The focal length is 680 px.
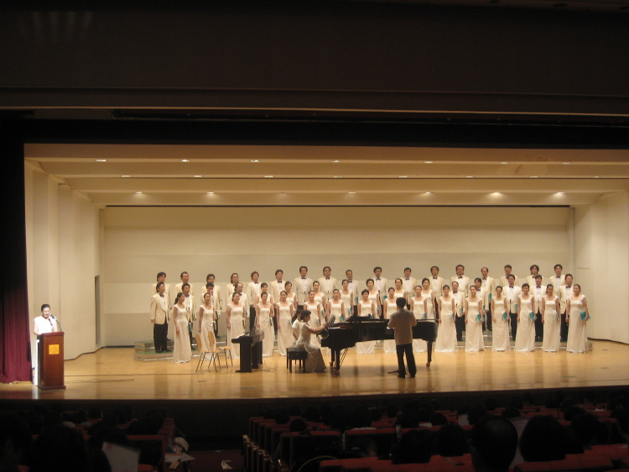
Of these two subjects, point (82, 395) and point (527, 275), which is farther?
point (527, 275)

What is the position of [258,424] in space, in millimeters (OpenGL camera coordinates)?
(-544, -1836, -6633)

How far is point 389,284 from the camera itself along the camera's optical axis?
16172 mm

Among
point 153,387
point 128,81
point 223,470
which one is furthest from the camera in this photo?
point 153,387

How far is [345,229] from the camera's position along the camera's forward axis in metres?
16.3

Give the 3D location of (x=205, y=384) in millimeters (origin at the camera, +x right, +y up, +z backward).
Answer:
(-1699, -2298, -10562)

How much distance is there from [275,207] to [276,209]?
0.04m

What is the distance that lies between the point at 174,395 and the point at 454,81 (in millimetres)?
5696

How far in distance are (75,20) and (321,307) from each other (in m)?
7.49

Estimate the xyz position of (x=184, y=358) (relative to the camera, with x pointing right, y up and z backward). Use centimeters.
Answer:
(-250, -236, -1313)

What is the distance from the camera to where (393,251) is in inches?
646

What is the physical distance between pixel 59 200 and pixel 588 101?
9.82 metres

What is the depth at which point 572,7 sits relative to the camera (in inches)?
351

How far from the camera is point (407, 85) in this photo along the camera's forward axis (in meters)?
8.88

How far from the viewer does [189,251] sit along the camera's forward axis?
627 inches

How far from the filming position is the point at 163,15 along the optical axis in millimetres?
8594

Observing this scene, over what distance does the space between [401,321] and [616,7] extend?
5384 millimetres

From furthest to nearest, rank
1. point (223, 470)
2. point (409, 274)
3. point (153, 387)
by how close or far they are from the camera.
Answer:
point (409, 274) → point (153, 387) → point (223, 470)

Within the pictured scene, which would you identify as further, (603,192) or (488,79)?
(603,192)

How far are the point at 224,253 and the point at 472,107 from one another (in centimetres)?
836

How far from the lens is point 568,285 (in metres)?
14.2

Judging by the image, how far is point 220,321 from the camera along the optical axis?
15.9m

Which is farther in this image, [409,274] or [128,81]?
[409,274]
